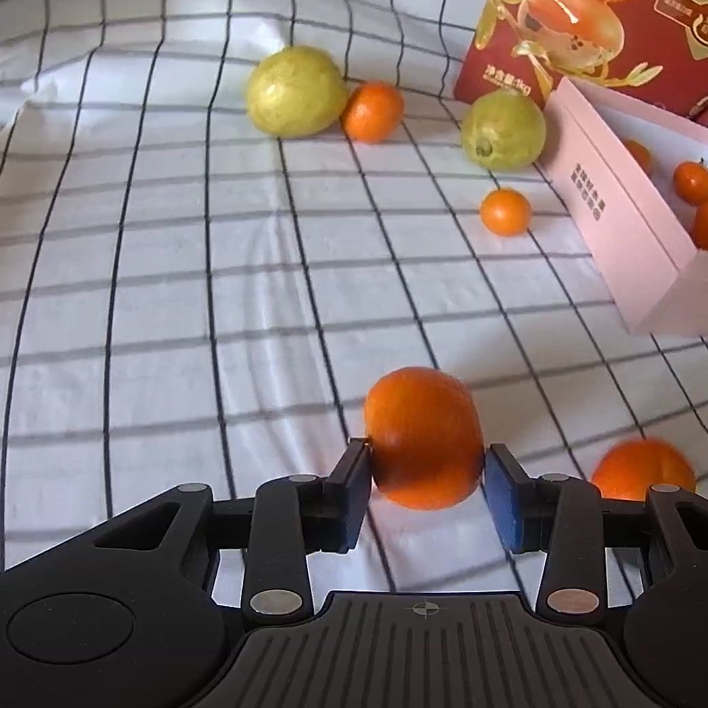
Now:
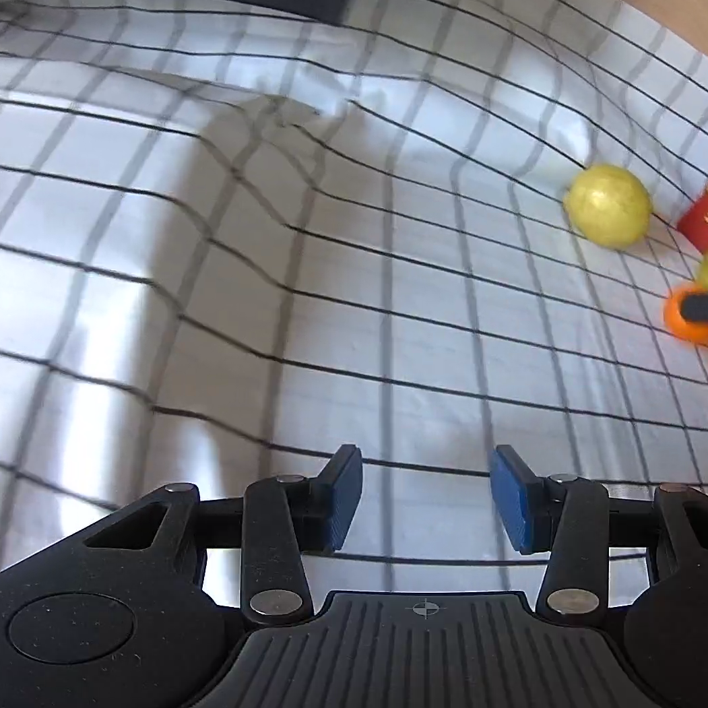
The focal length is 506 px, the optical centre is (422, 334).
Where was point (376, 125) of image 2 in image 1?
[52, 116]
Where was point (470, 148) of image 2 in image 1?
[145, 97]
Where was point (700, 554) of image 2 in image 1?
on the gripper
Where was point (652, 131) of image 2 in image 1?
[390, 5]
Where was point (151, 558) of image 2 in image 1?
on the gripper
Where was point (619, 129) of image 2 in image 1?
[330, 15]
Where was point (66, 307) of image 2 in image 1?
out of view
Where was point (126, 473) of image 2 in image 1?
out of view
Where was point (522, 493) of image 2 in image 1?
on the gripper
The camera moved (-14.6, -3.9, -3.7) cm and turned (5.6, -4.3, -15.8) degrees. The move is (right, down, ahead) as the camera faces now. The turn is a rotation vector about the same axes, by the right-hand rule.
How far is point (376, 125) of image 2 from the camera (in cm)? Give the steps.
Match in image 1: (52, 116)
Lens distortion: too large to triangulate
Depth by eye ~ 30.8 cm
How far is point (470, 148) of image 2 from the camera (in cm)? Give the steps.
Match in image 1: (145, 97)
Lens distortion: too large to triangulate
Depth by eye ~ 33.1 cm
